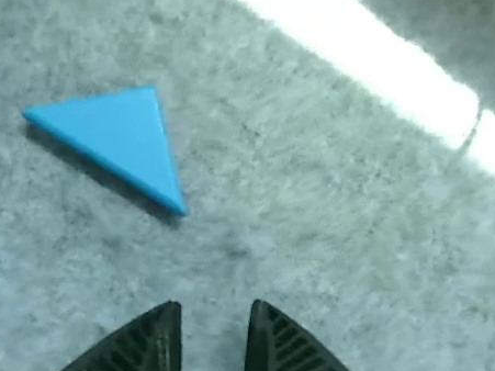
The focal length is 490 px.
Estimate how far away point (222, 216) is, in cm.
13.3
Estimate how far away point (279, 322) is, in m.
0.114
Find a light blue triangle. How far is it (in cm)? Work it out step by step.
Position in the image: (114, 137)
Endpoints: (102, 166), (152, 87)
Apparent size = √((152 − 102)² + (166 − 87)²) = 93 px
Real size ≈ 2.4 cm
Distance from the camera = focal length × real size / apparent size = 490 × 2.4 / 93 = 12.6 cm
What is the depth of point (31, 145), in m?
0.127
